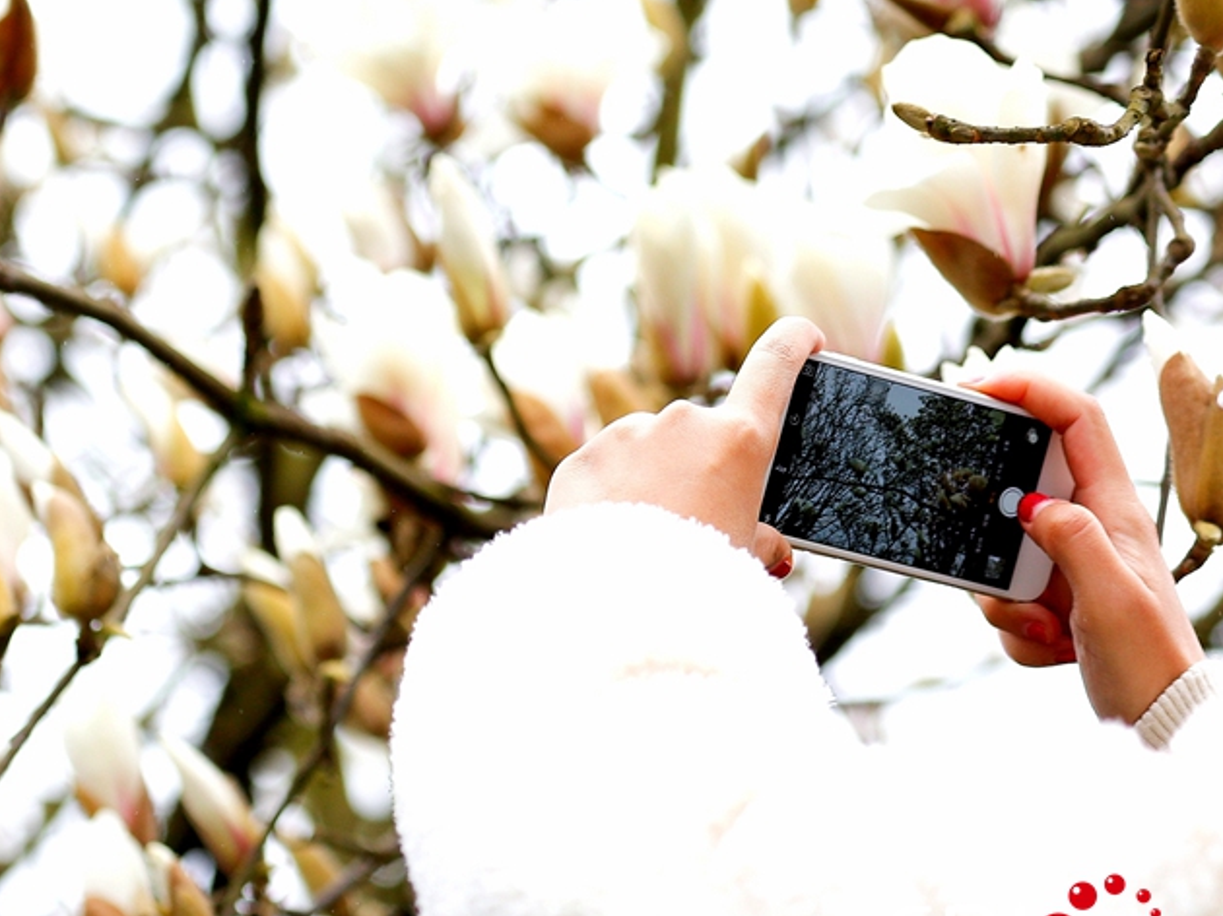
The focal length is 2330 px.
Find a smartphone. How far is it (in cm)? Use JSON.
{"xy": [911, 478], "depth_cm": 84.9}
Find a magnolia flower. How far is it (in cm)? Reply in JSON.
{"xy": [967, 177], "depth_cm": 89.1}
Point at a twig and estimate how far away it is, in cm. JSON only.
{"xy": [1025, 132], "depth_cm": 79.7}
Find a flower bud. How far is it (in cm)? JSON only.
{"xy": [1198, 437], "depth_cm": 83.5}
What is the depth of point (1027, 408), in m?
0.851
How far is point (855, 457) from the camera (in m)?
0.840
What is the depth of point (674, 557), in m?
0.731
